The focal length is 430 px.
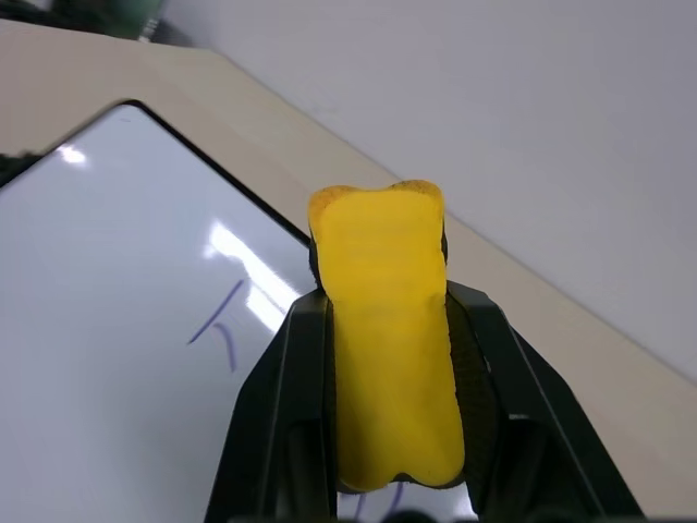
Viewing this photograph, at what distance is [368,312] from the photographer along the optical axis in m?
0.09

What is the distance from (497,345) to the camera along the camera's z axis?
7.4 centimetres

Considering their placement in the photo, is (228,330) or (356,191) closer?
(356,191)

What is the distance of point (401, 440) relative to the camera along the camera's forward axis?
8.2 centimetres

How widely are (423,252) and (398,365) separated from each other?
2.6 centimetres

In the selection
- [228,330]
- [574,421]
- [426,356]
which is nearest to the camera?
[574,421]

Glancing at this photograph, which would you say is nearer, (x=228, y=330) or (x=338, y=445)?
(x=338, y=445)

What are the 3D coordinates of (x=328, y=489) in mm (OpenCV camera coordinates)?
(-2, 36, 67)

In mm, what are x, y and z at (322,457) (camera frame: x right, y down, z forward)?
(-3, 29, 64)

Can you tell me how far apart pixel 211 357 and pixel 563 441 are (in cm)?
15.6

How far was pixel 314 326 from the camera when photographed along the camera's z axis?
82 millimetres

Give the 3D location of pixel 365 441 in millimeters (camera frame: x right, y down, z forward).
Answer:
(4, 35, 82)

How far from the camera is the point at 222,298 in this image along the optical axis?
19.8cm

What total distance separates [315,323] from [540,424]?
4.2 cm

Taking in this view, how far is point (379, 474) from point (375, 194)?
0.198ft

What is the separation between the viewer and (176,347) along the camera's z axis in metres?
0.19

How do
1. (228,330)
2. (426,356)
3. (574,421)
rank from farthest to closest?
(228,330) > (426,356) > (574,421)

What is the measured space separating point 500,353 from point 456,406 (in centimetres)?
1.9

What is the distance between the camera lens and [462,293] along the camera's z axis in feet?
0.31

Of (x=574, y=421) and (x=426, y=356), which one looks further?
(x=426, y=356)

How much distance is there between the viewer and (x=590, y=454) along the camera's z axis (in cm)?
6.0

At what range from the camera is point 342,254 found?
0.10 m
